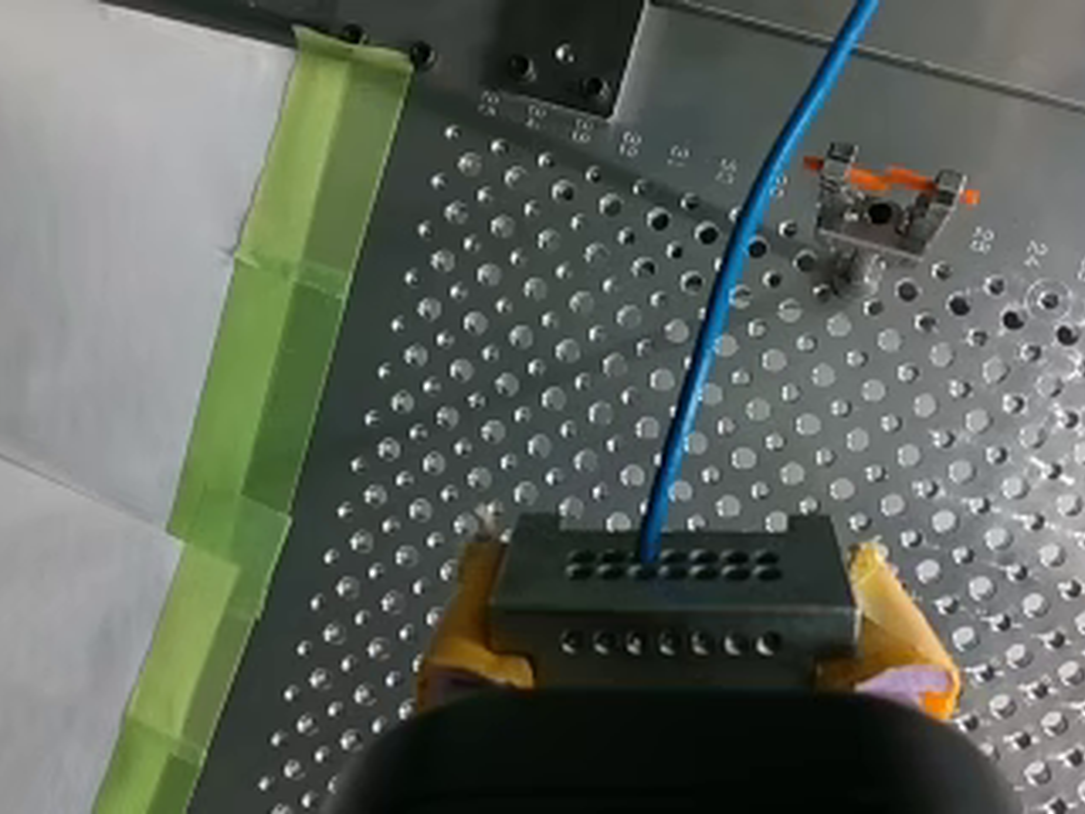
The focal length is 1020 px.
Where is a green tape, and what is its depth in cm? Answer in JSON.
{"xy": [303, 235], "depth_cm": 42.1}
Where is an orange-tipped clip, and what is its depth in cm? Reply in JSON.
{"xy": [866, 178], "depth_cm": 23.2}
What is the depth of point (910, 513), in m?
0.39
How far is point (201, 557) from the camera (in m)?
0.43
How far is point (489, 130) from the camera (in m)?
0.41
